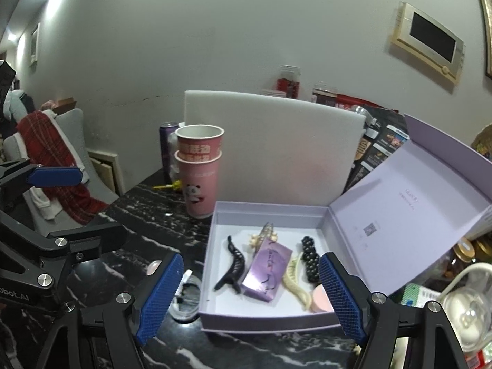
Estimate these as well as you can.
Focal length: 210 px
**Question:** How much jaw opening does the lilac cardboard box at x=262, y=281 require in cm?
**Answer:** 5.0

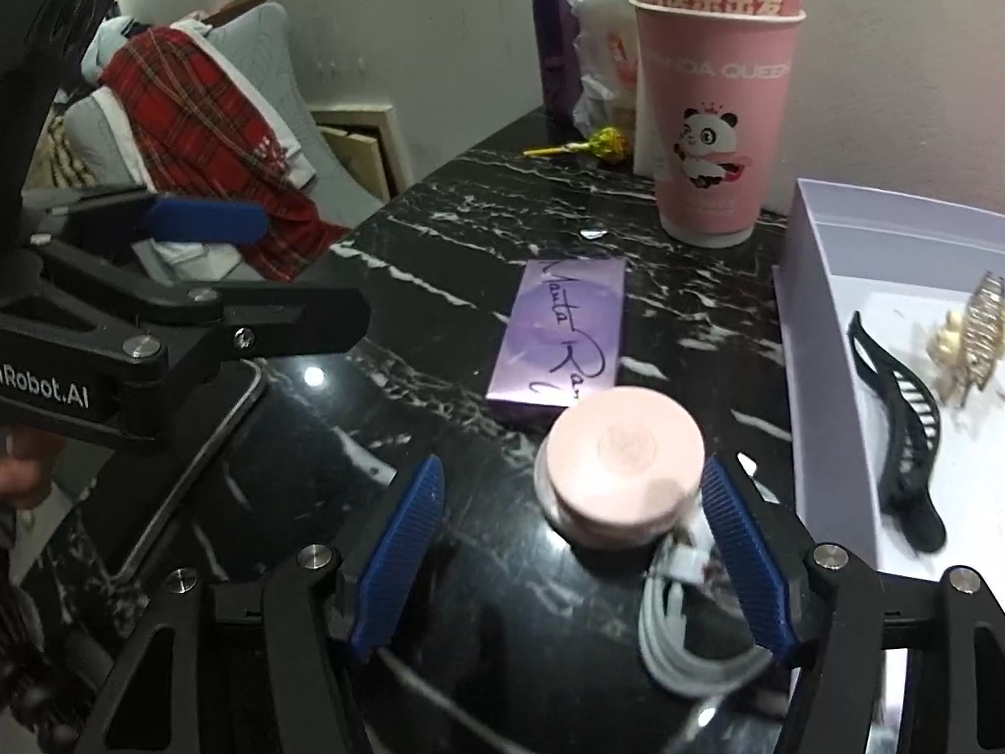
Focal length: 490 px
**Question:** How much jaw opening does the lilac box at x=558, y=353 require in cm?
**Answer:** 5.0

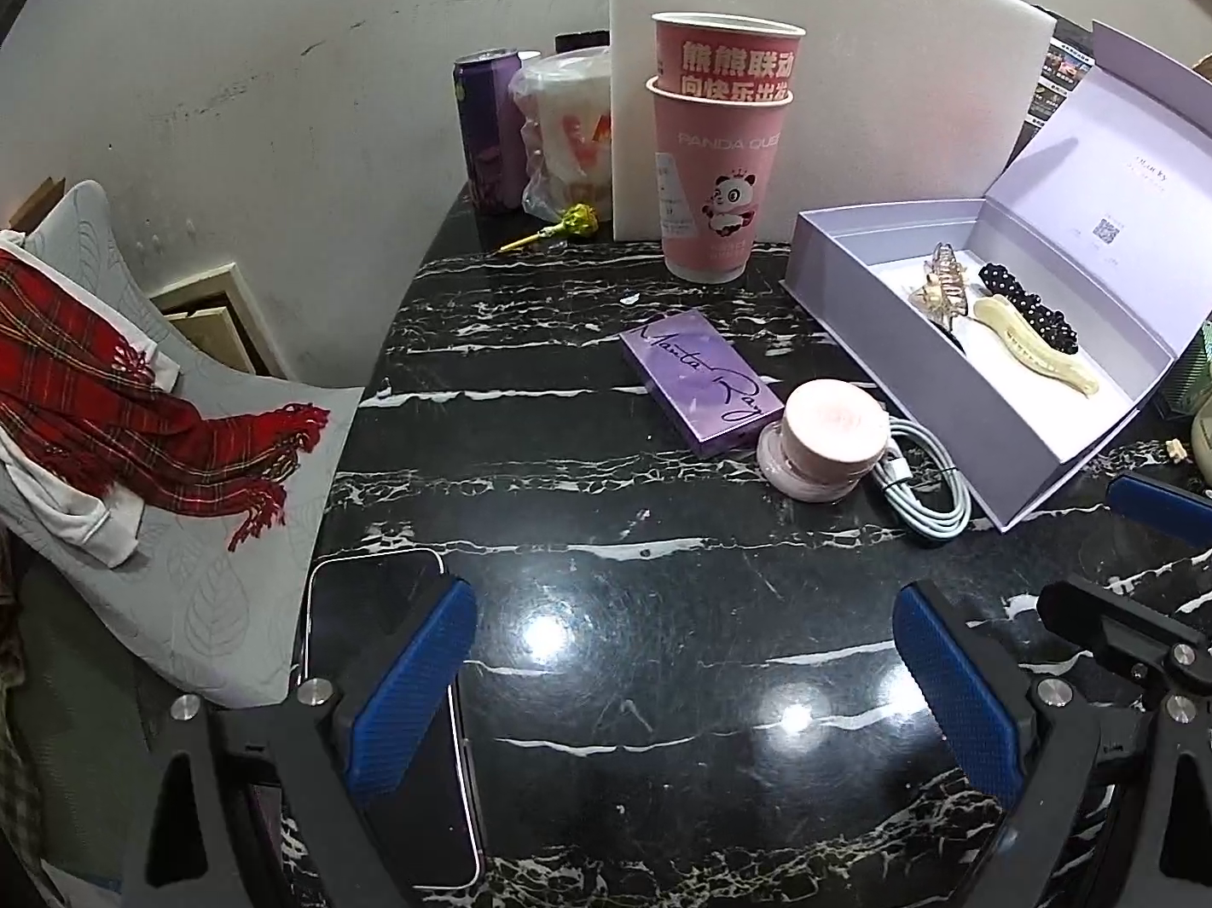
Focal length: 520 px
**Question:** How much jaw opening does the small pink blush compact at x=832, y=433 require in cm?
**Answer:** 4.6

